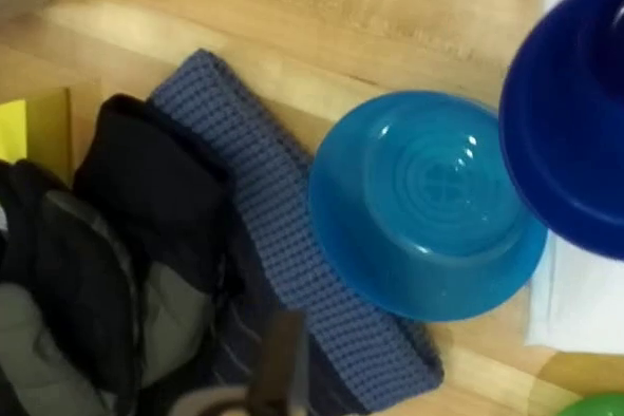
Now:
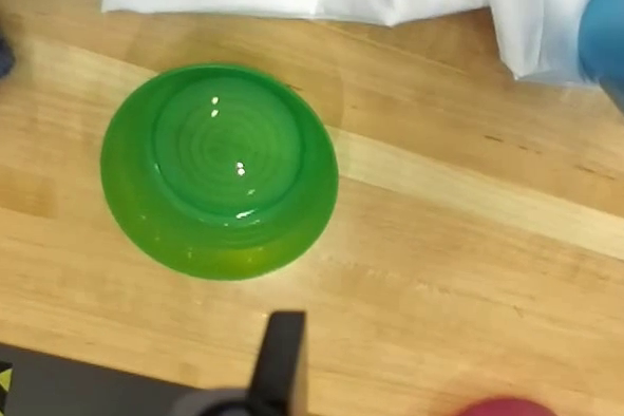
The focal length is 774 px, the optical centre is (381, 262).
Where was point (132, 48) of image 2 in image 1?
[545, 367]
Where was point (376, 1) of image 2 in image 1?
out of view
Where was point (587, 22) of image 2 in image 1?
out of view
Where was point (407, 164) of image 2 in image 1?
out of view
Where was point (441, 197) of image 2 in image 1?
out of view
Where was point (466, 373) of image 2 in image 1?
out of view
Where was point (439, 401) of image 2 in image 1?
out of view
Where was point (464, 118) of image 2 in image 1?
out of view
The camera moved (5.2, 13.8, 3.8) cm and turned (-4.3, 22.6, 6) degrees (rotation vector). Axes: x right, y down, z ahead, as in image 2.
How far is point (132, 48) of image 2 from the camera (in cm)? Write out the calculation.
In image 1: (545, 367)
Lens distortion: small
Corrected for the turn = (545, 367) rotated by (4.3, -22.6, -6) degrees = (243, 306)
Parallax in y = 306 − 48 = 258 px
Pixels from centre = 306 − 262 = 44 px
Depth = (focal length × move down − pixels from centre × move ahead) / parallax = (774 × 13.8 − 44 × 3.8) / 258 = (10681.2 − 167.2) / 258 = 10514 / 258 = 40.8 cm
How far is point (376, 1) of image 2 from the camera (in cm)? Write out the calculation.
In image 1: out of view, so can't triangulate
Estimated depth ≈ 37.4 cm
